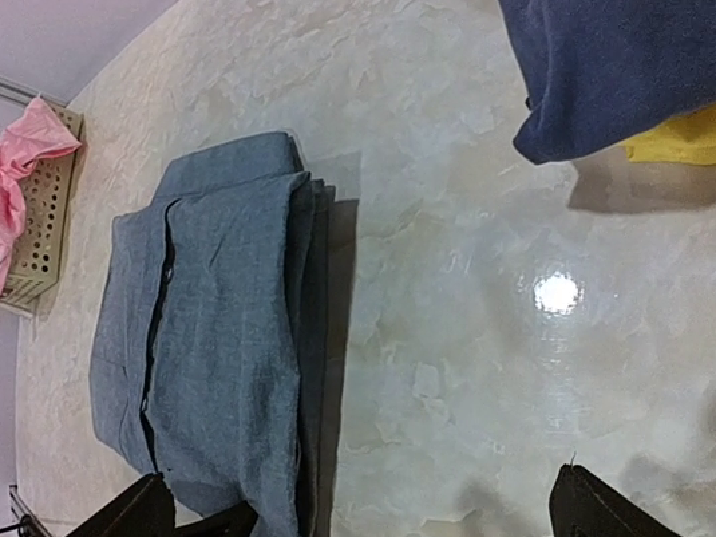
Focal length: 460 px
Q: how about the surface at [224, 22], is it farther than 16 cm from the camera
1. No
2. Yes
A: 2
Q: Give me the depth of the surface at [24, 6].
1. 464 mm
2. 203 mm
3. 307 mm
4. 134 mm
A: 1
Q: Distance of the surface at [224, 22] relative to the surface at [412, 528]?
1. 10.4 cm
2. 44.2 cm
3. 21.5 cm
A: 2
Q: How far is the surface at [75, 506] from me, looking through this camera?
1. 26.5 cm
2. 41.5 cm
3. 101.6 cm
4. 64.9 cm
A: 2
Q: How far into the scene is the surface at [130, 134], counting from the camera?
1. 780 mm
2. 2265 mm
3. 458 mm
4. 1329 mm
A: 3
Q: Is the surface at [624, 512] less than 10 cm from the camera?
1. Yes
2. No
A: 1
